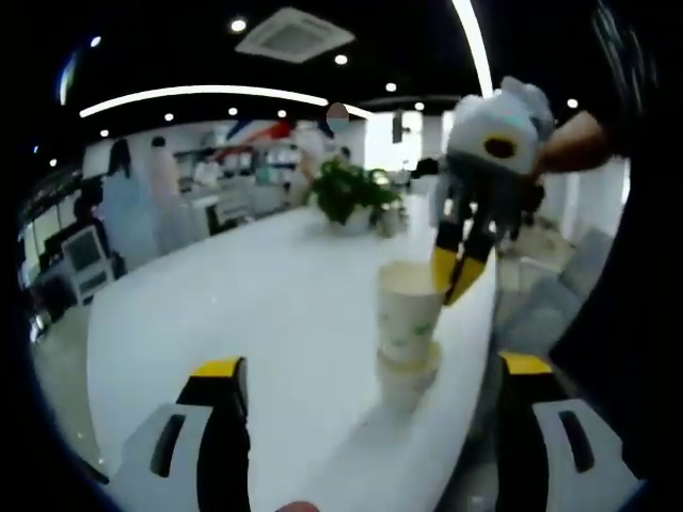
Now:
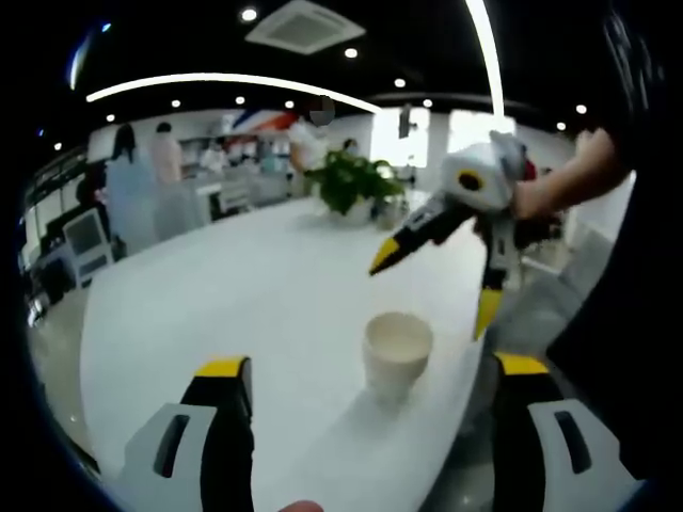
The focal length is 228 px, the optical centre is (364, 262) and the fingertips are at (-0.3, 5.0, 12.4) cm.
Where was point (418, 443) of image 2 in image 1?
[431, 450]
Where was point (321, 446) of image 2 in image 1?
[335, 459]
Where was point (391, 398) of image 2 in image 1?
[403, 409]
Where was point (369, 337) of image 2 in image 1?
[379, 350]
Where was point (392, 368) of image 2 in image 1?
[403, 379]
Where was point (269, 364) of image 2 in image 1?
[272, 374]
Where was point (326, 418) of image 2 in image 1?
[335, 432]
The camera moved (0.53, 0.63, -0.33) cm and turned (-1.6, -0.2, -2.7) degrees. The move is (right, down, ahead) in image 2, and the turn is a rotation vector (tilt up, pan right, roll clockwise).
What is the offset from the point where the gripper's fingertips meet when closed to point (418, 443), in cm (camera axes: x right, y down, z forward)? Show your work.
Same point in image 1: (431, 450)
Lens distortion: too large to triangulate
Estimated depth ≈ 20.0 cm
Right of the camera ≈ 6.3 cm
Down from the camera ≈ 21.3 cm
From the fingertips = (right, down, depth) − fingertips = (6.3, 21.3, 20.0) − (-0.3, 5.0, 12.4) = (6.6, 16.3, 7.6) cm
Would closing now pinch that exact spot? no
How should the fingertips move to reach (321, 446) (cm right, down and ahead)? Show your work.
Same point in image 1: (335, 459)
Lens distortion: too large to triangulate
Estimated depth ≈ 19.4 cm
Right of the camera ≈ -4.9 cm
Down from the camera ≈ 21.1 cm
From the fingertips = (right, down, depth) − fingertips = (-4.9, 21.1, 19.4) − (-0.3, 5.0, 12.4) = (-4.6, 16.1, 7.0) cm
Would closing now pinch that exact spot? no
